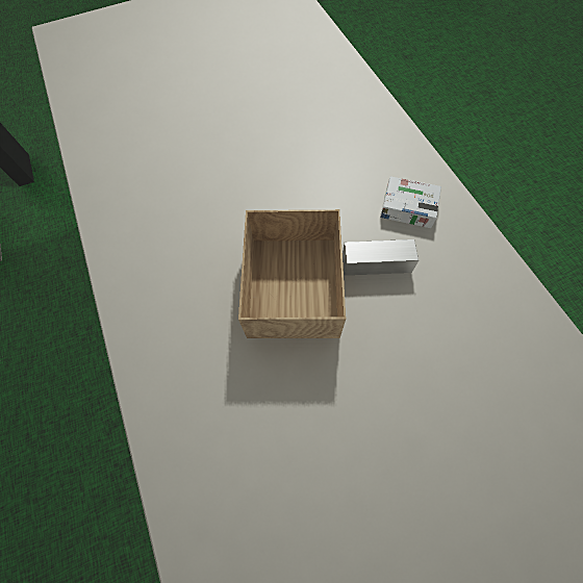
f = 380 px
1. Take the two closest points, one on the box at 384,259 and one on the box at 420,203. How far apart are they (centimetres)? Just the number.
4.4
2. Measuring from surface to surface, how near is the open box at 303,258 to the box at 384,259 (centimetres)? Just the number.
0.8
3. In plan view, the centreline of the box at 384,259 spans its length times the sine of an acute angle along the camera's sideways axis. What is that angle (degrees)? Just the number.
89
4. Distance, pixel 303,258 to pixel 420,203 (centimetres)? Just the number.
17.1
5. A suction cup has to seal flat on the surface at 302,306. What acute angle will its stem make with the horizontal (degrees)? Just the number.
90
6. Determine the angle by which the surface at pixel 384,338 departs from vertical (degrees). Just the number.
90
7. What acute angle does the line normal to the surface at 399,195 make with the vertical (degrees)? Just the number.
0
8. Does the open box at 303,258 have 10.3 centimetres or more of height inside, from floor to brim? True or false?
False.
